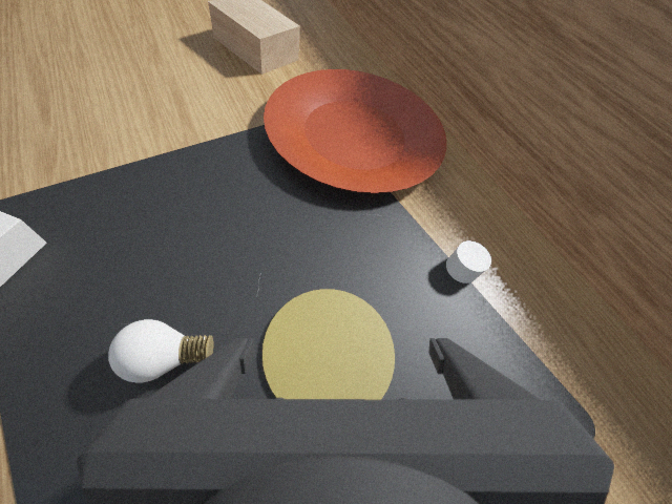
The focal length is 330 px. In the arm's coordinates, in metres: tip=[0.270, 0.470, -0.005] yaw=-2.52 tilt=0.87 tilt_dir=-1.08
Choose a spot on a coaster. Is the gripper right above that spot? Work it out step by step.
Coaster: pixel (328, 349)
Spot straight below the gripper: (323, 377)
Offset right in the image ~ 0.003 m
Offset up in the image ~ 0.020 m
Image right, in the arm's axes = (cos(yaw), sin(yaw)) = (cos(-2.52), sin(-2.52)) = (-0.813, -0.582)
Image up, in the arm's axes = (-sin(yaw), cos(yaw)) = (0.582, -0.813)
Move = offset right * image right + offset up * image up = 0.003 * (-0.813, -0.582) + 0.020 * (0.582, -0.813) = (0.009, -0.018) m
Target = tip + move = (0.270, 0.470) + (0.009, -0.018) = (0.279, 0.452) m
Distance to move = sqrt(0.009**2 + (-0.018)**2) = 0.02012 m
Lined up (within 0.02 m)? 0.02012 >= 0.02, so no
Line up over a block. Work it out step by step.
Block: pixel (255, 33)
Spot straight below the gripper: (323, 377)
Offset right in the image ~ -0.090 m
Offset up in the image ~ 0.362 m
Image right, in the arm's axes = (cos(yaw), sin(yaw)) = (cos(-2.52), sin(-2.52)) = (-0.813, -0.582)
Image up, in the arm's axes = (-sin(yaw), cos(yaw)) = (0.582, -0.813)
Move = offset right * image right + offset up * image up = -0.090 * (-0.813, -0.582) + 0.362 * (0.582, -0.813) = (0.284, -0.242) m
Target = tip + move = (0.270, 0.470) + (0.284, -0.242) = (0.554, 0.228) m
Distance to move = sqrt(0.284**2 + (-0.242)**2) = 0.373 m
Lined up to begin with (within 0.02 m)? 0.373 >= 0.02, so no
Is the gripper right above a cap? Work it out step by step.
Cap: pixel (468, 261)
Spot straight below the gripper: (323, 377)
Offset right in the image ~ 0.116 m
Offset up in the image ~ 0.090 m
Image right, in the arm's axes = (cos(yaw), sin(yaw)) = (cos(-2.52), sin(-2.52)) = (-0.813, -0.582)
Image up, in the arm's axes = (-sin(yaw), cos(yaw)) = (0.582, -0.813)
Move = offset right * image right + offset up * image up = 0.116 * (-0.813, -0.582) + 0.090 * (0.582, -0.813) = (-0.042, -0.141) m
Target = tip + move = (0.270, 0.470) + (-0.042, -0.141) = (0.228, 0.329) m
Distance to move = sqrt((-0.042)**2 + (-0.141)**2) = 0.147 m
Lined up (within 0.02 m)? 0.147 >= 0.02, so no
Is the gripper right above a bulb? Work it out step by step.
Bulb: pixel (153, 351)
Spot straight below the gripper: (323, 377)
Offset right in the image ~ -0.101 m
Offset up in the image ~ 0.006 m
Image right, in the arm's axes = (cos(yaw), sin(yaw)) = (cos(-2.52), sin(-2.52)) = (-0.813, -0.582)
Image up, in the arm's axes = (-sin(yaw), cos(yaw)) = (0.582, -0.813)
Move = offset right * image right + offset up * image up = -0.101 * (-0.813, -0.582) + 0.006 * (0.582, -0.813) = (0.086, 0.054) m
Target = tip + move = (0.270, 0.470) + (0.086, 0.054) = (0.356, 0.524) m
Distance to move = sqrt(0.086**2 + 0.054**2) = 0.102 m
Lined up (within 0.02 m)? 0.102 >= 0.02, so no
